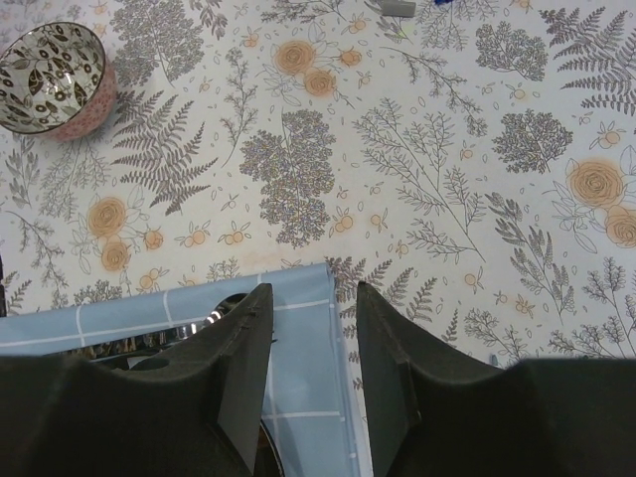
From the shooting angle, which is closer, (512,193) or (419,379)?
(419,379)

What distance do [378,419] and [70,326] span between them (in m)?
0.334

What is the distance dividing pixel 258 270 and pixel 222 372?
0.261 m

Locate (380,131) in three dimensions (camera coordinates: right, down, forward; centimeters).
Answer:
(5.5, -9.9, 34.7)

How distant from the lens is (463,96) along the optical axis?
34.3 cm

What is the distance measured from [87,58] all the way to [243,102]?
166 millimetres

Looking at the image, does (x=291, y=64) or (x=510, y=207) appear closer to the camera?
(x=510, y=207)

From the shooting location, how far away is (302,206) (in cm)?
34.0

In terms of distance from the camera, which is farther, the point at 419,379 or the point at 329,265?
the point at 329,265

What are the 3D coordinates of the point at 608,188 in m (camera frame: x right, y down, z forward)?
(0.229, -0.043, 0.305)

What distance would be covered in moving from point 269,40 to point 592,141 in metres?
0.308

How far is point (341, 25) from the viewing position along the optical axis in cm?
38.2

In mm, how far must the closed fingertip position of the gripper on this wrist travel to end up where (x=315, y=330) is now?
159

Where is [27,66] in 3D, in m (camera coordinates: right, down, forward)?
(-0.284, -0.172, 0.376)

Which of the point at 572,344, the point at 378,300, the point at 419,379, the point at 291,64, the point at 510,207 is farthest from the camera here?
the point at 291,64

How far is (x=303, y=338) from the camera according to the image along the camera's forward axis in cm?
30.1

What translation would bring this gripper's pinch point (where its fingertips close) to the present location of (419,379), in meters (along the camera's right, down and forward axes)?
(0.018, 0.003, -0.087)

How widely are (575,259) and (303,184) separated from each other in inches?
8.85

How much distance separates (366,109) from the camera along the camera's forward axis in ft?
1.163

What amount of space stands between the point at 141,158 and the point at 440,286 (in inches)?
11.84

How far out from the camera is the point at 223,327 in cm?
9.9

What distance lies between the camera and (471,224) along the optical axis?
31.4cm

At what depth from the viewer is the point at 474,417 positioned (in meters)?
0.044

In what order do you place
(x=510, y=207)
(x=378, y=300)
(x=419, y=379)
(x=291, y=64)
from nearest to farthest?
(x=419, y=379), (x=378, y=300), (x=510, y=207), (x=291, y=64)

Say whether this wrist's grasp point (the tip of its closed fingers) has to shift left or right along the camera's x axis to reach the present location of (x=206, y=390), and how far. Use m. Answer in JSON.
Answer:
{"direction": "left", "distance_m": 0.016}

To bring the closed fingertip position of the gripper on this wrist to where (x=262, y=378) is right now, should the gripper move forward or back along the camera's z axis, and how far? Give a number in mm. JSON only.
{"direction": "back", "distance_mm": 30}

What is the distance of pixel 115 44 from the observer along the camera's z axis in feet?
1.382
